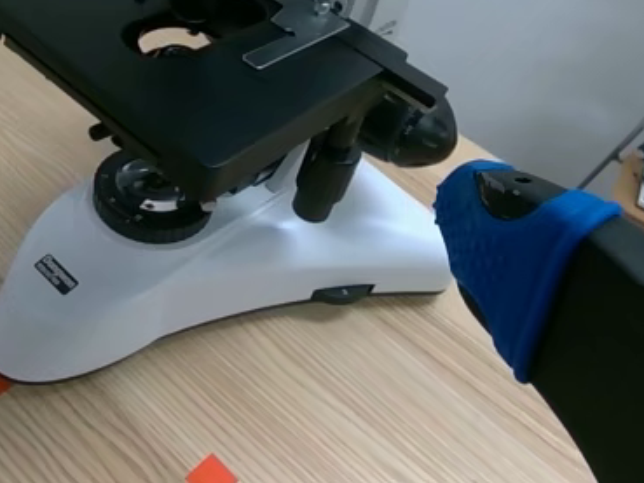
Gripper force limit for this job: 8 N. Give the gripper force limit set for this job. 8 N
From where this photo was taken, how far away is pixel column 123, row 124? 239 mm
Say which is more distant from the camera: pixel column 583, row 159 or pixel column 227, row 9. pixel column 583, row 159
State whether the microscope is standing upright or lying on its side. The microscope is standing upright on its base.
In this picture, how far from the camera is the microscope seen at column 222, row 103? 250 mm
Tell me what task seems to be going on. The gripper seems to be reaching in to operate the microscope, perhaps to turn one of its knobs.
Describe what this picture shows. A white and black microscope stands on a light wood-grain table with bits of orange-red on the surface, while a black gripper finger with a blue covering reaches in from the right.
